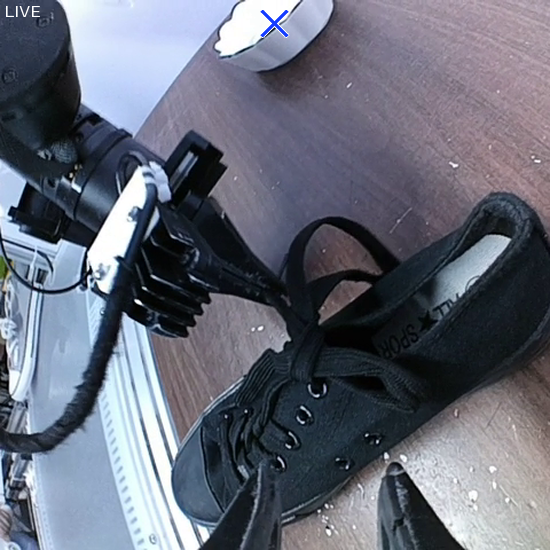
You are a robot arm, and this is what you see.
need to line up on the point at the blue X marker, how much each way 1.8 inches left and 6.7 inches up
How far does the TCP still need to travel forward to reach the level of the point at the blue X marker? around 11.6 inches
